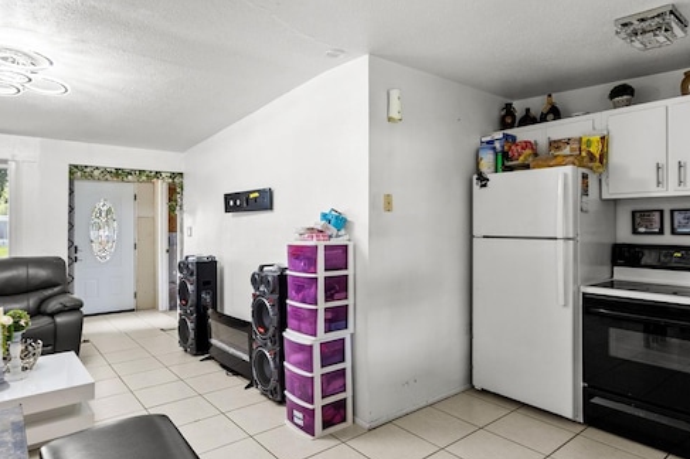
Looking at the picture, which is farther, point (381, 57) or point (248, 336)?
point (248, 336)

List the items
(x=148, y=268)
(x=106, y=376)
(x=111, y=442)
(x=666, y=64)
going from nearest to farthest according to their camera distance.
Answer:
(x=111, y=442)
(x=666, y=64)
(x=106, y=376)
(x=148, y=268)

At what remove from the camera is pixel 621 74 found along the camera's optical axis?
3352mm

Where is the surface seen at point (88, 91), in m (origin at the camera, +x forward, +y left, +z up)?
(3.38, 2.16, 1.16)

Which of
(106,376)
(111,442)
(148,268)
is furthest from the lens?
(148,268)

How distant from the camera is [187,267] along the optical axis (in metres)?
4.48

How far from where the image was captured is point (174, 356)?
4.36 metres

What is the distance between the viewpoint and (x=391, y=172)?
3.00m

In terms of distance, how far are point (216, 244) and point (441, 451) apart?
3.38 metres

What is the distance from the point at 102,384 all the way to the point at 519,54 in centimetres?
419

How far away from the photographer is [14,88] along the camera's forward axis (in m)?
3.04

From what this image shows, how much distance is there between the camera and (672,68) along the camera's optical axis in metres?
3.23

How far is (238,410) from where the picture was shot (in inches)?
122

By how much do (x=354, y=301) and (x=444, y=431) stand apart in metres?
1.04

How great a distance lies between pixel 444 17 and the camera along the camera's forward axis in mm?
2380

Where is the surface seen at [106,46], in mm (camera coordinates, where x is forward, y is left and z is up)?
(2569, 1520, 1169)

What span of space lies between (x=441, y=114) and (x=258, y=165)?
1.78m

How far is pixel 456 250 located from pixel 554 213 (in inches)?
30.8

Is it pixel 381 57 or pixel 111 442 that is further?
pixel 381 57

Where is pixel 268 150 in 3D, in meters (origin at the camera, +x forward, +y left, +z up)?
(3.92, 0.73, 0.74)

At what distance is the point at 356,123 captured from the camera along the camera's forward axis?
292 cm

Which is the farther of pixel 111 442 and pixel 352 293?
pixel 352 293

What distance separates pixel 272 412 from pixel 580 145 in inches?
118
